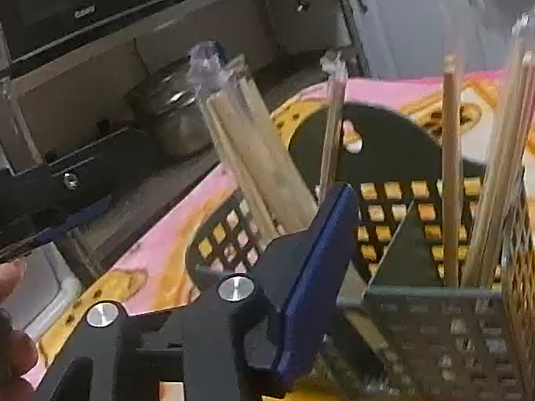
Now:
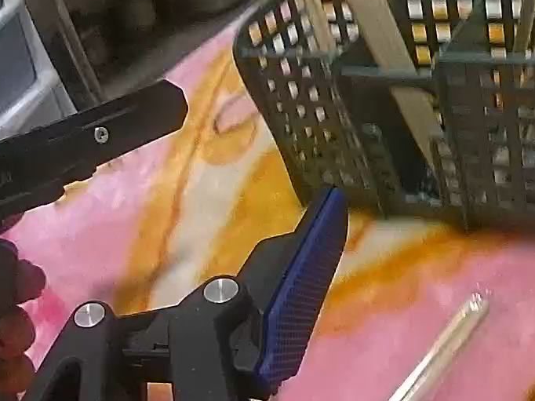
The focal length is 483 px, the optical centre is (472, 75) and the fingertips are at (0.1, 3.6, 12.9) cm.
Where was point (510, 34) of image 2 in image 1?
[445, 235]
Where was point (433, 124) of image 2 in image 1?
[378, 338]
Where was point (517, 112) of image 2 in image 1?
[451, 331]
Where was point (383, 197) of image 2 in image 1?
[346, 387]
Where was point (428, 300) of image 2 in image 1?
out of view
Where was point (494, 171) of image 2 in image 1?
[441, 371]
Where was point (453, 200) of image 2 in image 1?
[409, 392]
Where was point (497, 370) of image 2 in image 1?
out of view
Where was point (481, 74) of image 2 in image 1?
[412, 304]
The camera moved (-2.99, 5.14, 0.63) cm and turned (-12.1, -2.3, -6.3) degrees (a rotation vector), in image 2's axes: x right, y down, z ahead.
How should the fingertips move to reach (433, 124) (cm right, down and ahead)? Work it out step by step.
Same point in image 1: (378, 338)
Lens distortion: too large to triangulate
Depth by eye ≈ 22.3 cm
Right of the camera = (x − centre x) × depth / focal length = (433 − 472) × 22.3 / 483 = -1.8 cm
Down from the camera = (y − centre y) × depth / focal length = (124 − 75) × 22.3 / 483 = 2.3 cm
Offset = (right, down, depth) − fingertips = (-1.8, 2.3, 22.3) − (0.1, 3.6, 12.9) = (-1.9, -1.3, 9.4) cm
If I closed now, would that point be between the fingertips? no
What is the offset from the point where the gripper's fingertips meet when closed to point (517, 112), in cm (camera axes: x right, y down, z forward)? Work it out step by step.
Same point in image 1: (451, 331)
Lens distortion: too large to triangulate
Depth by eye ≈ 19.7 cm
Right of the camera = (x − centre x) × depth / focal length = (517 − 472) × 19.7 / 483 = 1.8 cm
Down from the camera = (y − centre y) × depth / focal length = (112 − 75) × 19.7 / 483 = 1.5 cm
Offset = (right, down, depth) − fingertips = (1.8, 1.5, 19.7) − (0.1, 3.6, 12.9) = (1.7, -2.1, 6.8) cm
If I closed now, would that point be between the fingertips? no
